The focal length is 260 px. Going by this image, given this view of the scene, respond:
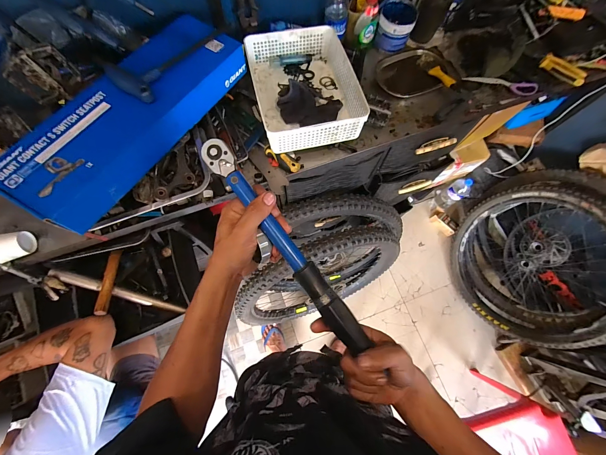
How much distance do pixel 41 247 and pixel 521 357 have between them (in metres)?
1.86

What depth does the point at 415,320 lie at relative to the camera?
135.2 cm

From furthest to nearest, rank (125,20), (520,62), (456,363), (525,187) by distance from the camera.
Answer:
(456,363) > (525,187) > (520,62) > (125,20)

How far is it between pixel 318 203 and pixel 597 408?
1384 millimetres

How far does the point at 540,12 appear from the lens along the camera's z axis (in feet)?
2.48

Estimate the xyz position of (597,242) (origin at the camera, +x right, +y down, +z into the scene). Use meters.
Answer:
(1.196, 0.061, 1.064)

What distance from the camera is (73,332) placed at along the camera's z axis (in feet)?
2.02

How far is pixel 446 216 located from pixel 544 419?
893mm

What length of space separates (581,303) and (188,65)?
1.74 m

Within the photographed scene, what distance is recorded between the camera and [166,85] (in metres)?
0.52

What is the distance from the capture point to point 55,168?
433 millimetres

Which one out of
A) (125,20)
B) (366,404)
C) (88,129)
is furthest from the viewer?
(125,20)

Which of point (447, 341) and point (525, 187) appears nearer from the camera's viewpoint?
point (525, 187)

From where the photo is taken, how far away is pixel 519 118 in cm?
107.7

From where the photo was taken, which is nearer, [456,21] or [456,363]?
[456,21]

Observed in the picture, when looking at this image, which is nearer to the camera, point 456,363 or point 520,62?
point 520,62

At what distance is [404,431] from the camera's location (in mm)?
304

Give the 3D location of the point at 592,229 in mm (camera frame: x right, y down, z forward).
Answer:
(1186, 9, 1072)

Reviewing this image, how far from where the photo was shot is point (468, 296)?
134.0 cm

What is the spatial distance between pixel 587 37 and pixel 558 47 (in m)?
0.07

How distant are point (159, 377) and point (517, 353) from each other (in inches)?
62.52

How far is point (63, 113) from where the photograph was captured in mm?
482

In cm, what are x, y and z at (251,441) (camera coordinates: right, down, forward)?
(-5.0, 20.8, 25.5)
